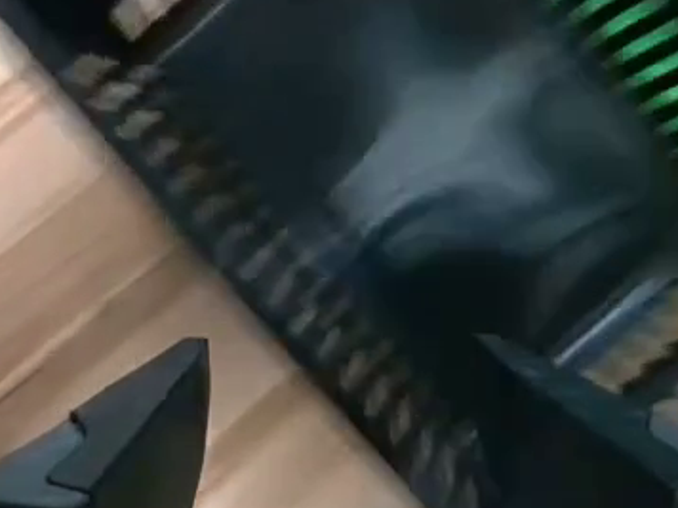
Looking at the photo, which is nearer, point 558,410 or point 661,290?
point 558,410

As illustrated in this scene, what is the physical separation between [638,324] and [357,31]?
113mm

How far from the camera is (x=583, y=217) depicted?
7.06 inches

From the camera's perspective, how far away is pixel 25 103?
152 millimetres

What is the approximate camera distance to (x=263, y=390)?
0.535 ft

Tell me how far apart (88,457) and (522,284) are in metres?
0.139

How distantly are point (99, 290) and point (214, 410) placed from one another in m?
0.043

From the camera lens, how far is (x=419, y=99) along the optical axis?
6.79 inches

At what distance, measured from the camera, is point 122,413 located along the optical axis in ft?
0.234

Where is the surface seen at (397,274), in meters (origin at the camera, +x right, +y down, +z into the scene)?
(0.015, 0.006, 0.170)

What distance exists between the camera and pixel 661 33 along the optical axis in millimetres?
164

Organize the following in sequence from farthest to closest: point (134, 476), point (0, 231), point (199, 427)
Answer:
point (0, 231) → point (199, 427) → point (134, 476)

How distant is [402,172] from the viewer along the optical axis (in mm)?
171

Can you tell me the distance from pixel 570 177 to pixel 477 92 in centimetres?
3.6

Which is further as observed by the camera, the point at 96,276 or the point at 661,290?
the point at 661,290

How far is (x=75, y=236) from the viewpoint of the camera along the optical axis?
15.4 centimetres

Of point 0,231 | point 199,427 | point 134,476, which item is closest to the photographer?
point 134,476

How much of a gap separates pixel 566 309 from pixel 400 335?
1.90 inches

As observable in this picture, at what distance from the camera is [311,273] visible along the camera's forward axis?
6.34 inches

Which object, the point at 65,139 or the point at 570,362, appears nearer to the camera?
the point at 65,139

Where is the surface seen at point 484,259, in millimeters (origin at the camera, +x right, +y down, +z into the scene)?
(40, 2, 174)

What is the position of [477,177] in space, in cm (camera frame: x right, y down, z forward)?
(3.8, -2.1, 17.5)

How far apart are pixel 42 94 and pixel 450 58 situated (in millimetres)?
110
